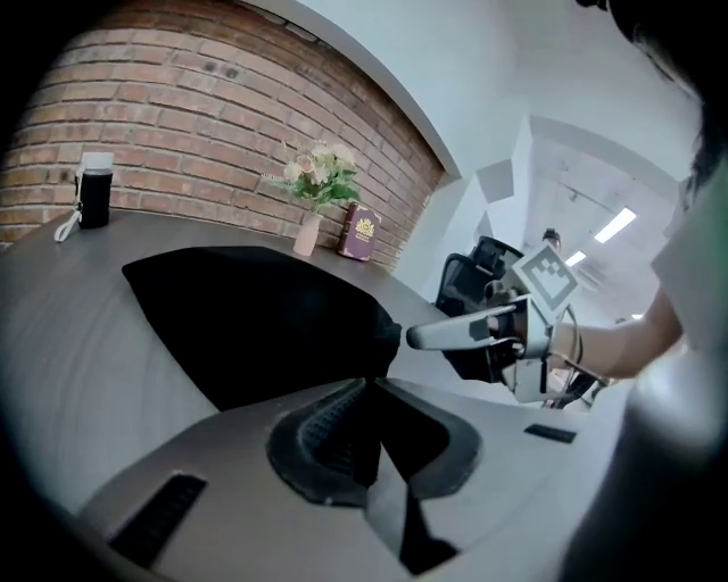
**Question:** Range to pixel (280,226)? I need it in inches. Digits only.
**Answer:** 21.9

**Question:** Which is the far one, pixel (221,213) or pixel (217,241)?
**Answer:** pixel (221,213)

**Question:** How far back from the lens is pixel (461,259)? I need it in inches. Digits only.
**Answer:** 34.1

